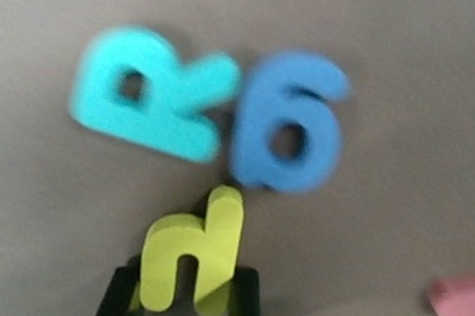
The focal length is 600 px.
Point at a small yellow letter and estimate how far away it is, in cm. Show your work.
Pixel: (208, 239)
Endpoints: (146, 240), (236, 257)
Apparent span = sqrt((236 - 146)^2 + (257 - 240)^2) = 92 px
Actual span ≈ 2.2 cm
Depth = focal length * actual span / apparent span = 600 * 2.2 / 92 = 14.3 cm
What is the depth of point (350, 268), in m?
0.157
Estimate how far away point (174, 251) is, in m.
0.145
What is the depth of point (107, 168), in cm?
15.1
